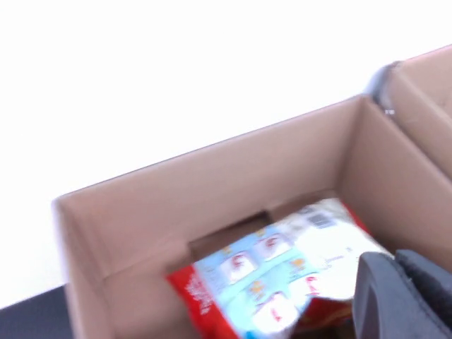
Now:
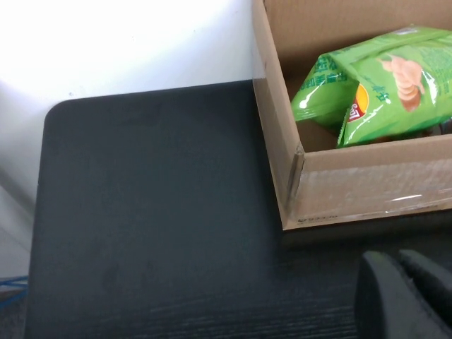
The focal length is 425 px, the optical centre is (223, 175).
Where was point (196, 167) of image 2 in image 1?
out of view
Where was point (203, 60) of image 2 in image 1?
[32, 264]
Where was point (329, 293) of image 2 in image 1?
out of view
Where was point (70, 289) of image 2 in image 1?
out of view
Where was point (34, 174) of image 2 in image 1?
out of view
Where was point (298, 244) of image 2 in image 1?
out of view
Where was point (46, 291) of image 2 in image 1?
out of view
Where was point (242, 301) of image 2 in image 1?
out of view
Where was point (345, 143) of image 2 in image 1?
out of view
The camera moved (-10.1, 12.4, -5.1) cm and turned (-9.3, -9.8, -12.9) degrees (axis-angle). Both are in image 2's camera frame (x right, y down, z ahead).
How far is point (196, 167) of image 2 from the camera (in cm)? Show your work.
Match in image 1: out of view, so can't triangulate
Depth by eye ≈ 50.2 cm
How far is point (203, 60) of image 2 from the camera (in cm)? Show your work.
Match in image 1: (32, 264)
Lens distortion: small
With the camera's turn undone = (32, 264) rotated by (9.3, 9.8, 12.9) degrees = (109, 157)
Shift in y = 157 - 60 = 97 px
Pixels from centre = 157 - 175 = -18 px
Depth = (focal length * move down - pixels from centre * move ahead) / shift = (425 * 12.4 - (-18) * (-5.1)) / 97 = (5270 - 91.8) / 97 = 5178.2 / 97 = 53.4 cm
